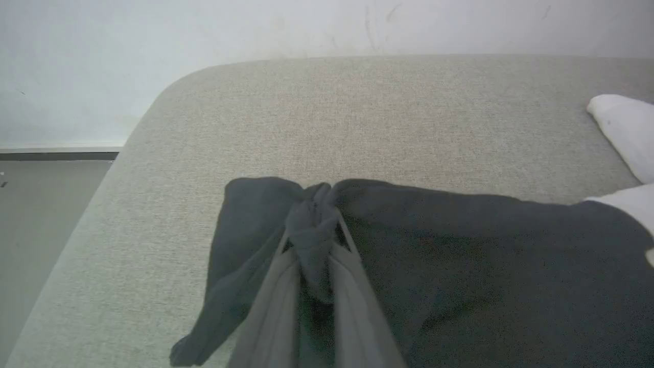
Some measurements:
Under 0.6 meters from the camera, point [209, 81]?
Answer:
yes
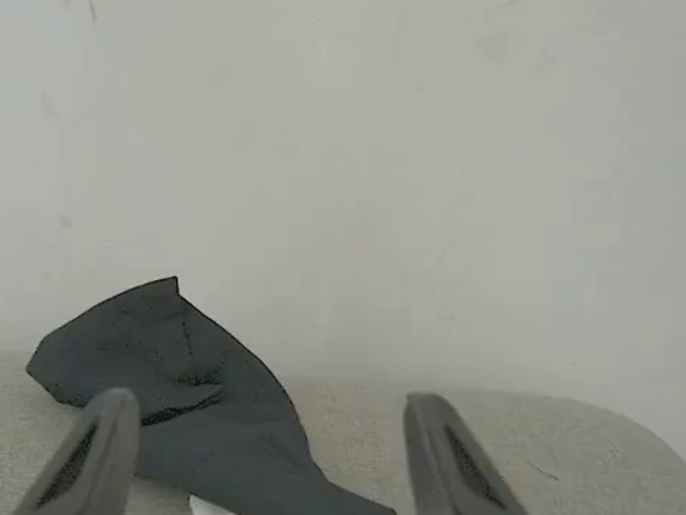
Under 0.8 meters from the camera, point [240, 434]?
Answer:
yes
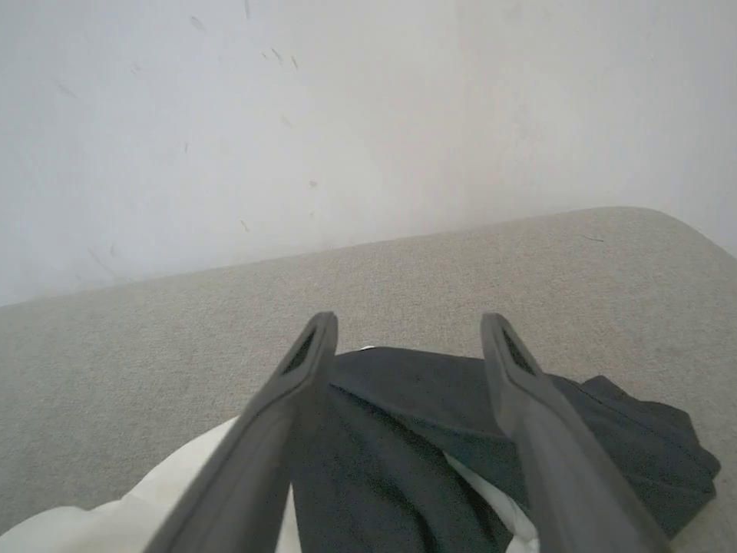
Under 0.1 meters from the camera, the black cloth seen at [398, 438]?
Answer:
no
